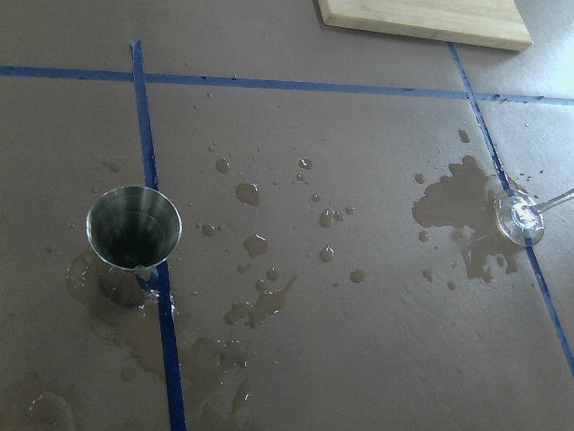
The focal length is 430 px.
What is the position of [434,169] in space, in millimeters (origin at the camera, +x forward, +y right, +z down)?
(482, 164, -51)

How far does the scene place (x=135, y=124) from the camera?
0.378m

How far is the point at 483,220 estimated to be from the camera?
18.87 inches

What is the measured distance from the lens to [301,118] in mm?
444

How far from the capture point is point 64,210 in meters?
0.332

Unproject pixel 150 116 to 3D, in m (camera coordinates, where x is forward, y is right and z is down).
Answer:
(0.386, -0.121, -0.088)

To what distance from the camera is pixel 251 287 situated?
1.181 ft

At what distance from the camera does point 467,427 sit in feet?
1.251

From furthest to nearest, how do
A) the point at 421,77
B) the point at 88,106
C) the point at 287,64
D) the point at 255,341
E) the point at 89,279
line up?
1. the point at 421,77
2. the point at 287,64
3. the point at 88,106
4. the point at 255,341
5. the point at 89,279

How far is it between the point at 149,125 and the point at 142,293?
149 millimetres

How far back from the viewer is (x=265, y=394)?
33.3cm

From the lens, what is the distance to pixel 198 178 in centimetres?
38.0

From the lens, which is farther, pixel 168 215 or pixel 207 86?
pixel 207 86

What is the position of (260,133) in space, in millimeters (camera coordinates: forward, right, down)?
(420, -26, -79)

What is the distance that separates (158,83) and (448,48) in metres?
0.382

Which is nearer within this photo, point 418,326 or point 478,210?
point 418,326

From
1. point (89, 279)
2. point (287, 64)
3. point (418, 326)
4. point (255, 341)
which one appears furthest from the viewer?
point (287, 64)

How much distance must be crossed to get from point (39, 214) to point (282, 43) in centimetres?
29.9

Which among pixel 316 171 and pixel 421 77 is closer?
pixel 316 171

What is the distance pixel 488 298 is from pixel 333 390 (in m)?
0.199

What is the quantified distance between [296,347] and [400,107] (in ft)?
0.980

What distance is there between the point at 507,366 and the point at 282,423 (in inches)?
9.27

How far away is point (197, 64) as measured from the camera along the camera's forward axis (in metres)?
0.424
